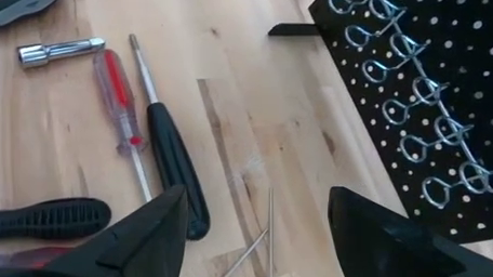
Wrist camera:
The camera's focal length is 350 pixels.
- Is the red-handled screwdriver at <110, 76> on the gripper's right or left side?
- left
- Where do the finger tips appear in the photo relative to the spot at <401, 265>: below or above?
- above
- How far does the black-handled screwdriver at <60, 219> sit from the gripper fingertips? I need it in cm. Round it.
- 17 cm
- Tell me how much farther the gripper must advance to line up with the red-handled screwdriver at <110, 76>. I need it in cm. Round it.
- 19 cm
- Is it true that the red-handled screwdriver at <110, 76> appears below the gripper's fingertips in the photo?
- no
